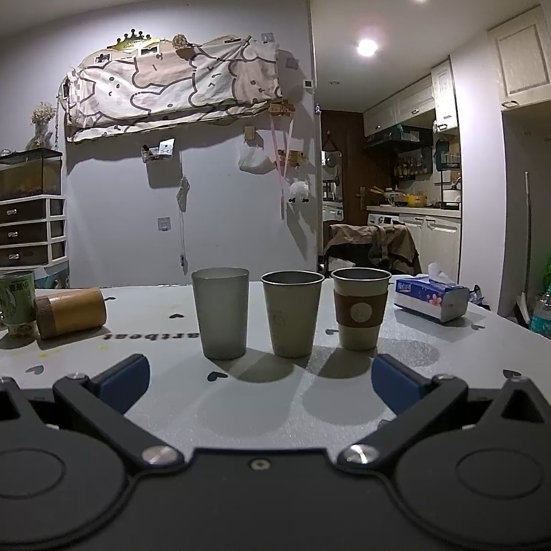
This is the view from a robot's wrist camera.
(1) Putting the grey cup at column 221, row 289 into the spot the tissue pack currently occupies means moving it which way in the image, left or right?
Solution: right
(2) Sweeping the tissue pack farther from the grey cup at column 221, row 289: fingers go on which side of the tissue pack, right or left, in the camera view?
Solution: left
